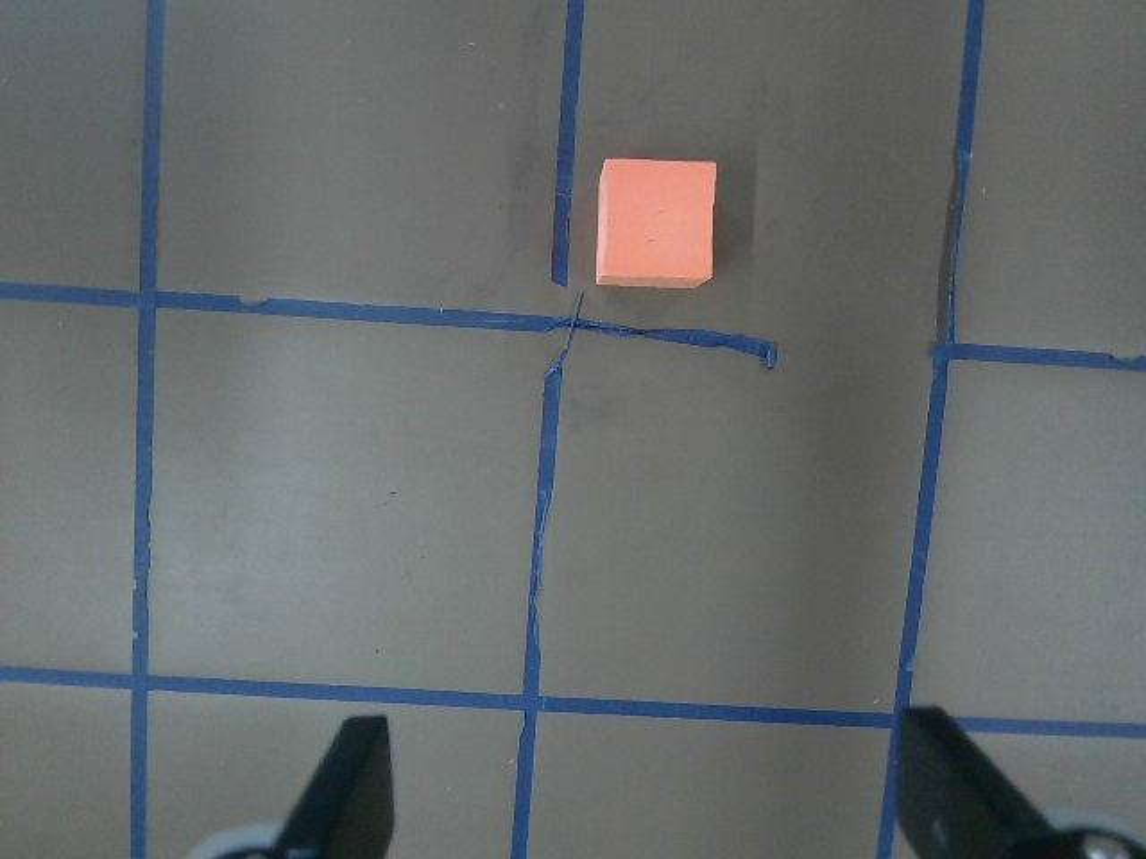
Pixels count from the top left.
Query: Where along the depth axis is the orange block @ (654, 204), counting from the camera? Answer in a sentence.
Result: Seen from the camera, the orange block @ (654, 204) lies at a depth of 43.6 cm.
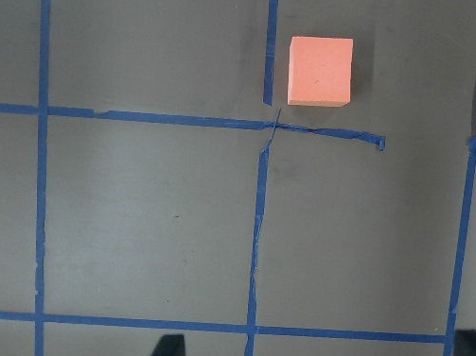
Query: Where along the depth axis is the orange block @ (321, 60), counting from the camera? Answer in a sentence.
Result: Seen from the camera, the orange block @ (321, 60) lies at a depth of 42.3 cm.
